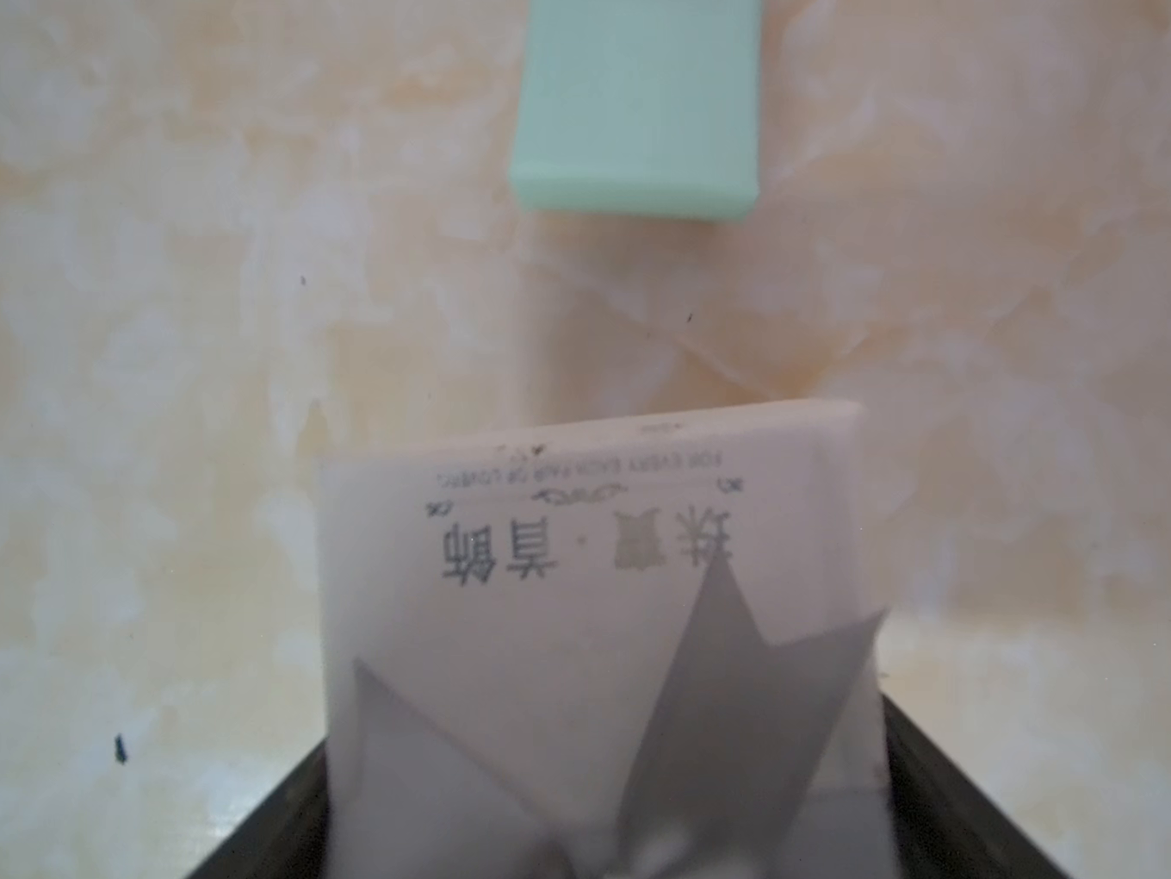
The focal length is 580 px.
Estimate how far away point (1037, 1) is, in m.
0.15
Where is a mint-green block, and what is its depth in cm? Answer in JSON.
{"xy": [646, 10], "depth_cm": 11.7}
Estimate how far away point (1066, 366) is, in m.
0.14
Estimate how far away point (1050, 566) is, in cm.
14.0
